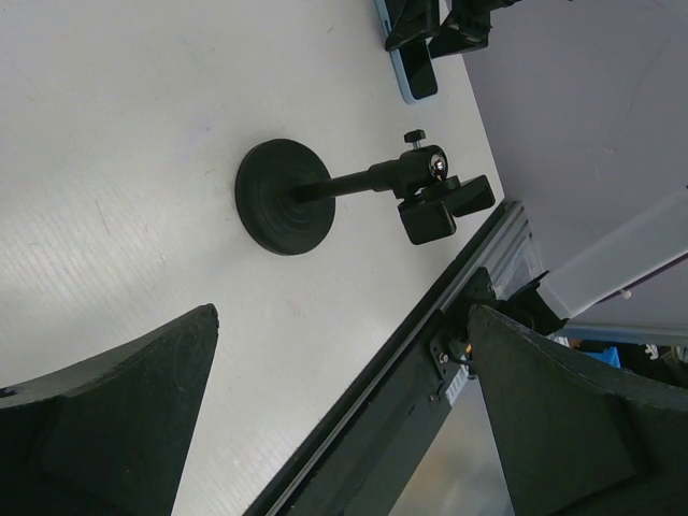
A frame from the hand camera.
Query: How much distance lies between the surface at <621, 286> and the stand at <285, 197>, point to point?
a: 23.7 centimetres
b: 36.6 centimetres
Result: b
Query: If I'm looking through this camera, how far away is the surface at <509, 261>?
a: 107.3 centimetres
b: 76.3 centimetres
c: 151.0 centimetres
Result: b
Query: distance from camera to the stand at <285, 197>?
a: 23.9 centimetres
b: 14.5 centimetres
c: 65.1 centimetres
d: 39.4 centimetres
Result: d
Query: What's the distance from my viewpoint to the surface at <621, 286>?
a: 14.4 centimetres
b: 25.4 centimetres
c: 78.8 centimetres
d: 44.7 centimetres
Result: d
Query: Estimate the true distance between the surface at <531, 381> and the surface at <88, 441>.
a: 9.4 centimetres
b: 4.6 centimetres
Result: a
